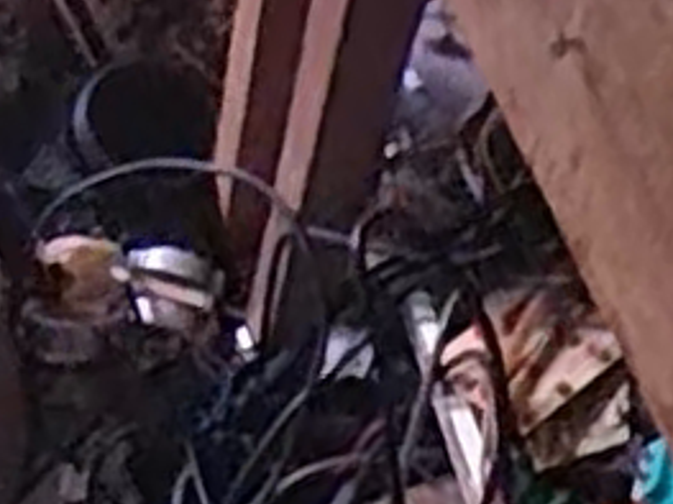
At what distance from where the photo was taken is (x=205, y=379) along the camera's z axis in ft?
3.472

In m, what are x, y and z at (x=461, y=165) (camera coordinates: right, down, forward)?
(0.074, -0.053, 0.967)

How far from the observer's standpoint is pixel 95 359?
1057mm

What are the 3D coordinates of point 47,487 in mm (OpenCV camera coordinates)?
(-189, 154, 1037)

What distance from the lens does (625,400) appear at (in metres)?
0.847

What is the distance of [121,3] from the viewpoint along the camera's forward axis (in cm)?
124.3

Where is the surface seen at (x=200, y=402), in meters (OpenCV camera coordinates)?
(-0.089, 0.099, 1.048)

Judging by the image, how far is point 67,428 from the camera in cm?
104.7

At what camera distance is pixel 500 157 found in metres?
0.959

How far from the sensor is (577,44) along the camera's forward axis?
0.504 metres

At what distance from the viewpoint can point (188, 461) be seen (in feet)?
3.397

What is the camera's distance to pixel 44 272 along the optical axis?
3.469 feet
